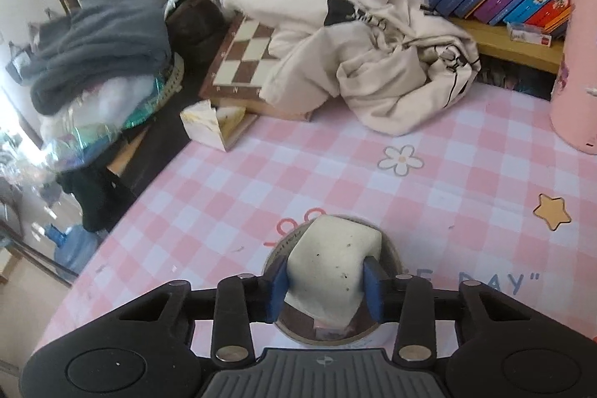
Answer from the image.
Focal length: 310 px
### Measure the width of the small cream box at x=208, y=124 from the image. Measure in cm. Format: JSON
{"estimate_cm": 4.9}

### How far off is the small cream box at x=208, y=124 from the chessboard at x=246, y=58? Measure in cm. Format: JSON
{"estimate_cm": 9.1}

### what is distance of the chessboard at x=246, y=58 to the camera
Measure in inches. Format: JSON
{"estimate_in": 13.1}

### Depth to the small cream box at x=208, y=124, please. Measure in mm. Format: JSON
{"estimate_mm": 320}

